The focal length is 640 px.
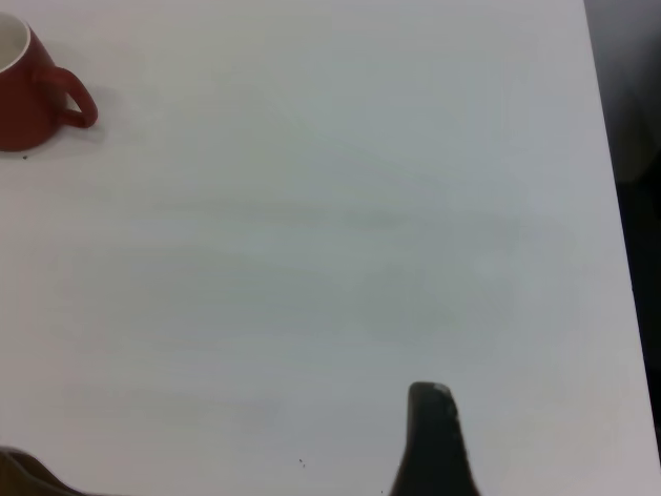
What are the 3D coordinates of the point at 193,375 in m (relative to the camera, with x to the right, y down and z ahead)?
(-0.100, 0.094, 0.470)

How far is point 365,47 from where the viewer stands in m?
0.64

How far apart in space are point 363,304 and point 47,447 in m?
0.25

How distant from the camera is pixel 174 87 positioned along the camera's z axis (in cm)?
60.3

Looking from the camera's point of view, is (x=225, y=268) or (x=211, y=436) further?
(x=225, y=268)

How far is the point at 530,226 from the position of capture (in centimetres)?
54.4

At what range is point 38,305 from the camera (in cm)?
49.1

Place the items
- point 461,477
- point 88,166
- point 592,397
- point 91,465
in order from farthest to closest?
point 88,166
point 592,397
point 91,465
point 461,477

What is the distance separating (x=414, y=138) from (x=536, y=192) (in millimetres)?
118

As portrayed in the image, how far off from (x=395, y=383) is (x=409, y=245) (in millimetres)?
119

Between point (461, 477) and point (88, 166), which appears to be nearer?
point (461, 477)

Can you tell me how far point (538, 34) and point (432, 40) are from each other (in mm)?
110

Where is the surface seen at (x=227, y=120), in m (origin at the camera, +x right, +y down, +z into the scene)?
(-0.094, -0.117, 0.587)

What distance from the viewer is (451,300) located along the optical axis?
50.8 centimetres

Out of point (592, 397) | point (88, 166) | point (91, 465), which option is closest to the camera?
point (91, 465)

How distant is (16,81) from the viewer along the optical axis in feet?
1.62

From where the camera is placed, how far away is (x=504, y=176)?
0.57 meters

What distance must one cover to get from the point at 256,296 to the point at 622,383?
0.927ft

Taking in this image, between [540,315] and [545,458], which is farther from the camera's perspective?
[540,315]

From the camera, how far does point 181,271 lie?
1.675ft

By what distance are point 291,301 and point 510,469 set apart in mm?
199

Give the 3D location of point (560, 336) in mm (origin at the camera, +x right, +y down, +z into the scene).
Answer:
(177, 69, 496)

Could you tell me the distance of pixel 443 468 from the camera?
95mm
